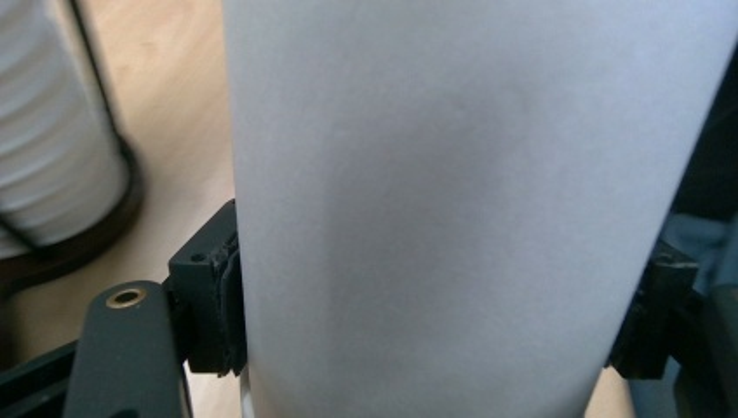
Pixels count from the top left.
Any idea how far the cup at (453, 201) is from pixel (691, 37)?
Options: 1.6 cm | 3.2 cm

3.2 cm

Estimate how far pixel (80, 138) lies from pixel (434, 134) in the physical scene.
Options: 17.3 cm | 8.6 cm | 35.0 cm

17.3 cm

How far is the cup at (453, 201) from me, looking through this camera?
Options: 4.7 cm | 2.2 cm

4.7 cm

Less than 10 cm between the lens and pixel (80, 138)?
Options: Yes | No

No

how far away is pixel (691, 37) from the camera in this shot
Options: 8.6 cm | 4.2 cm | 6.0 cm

4.2 cm

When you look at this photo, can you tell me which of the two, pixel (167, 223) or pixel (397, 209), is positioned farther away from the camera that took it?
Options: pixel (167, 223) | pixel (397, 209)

pixel (167, 223)

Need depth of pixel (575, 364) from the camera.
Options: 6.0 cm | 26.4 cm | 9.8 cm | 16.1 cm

6.0 cm

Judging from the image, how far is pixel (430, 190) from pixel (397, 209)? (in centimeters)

0.5 cm.

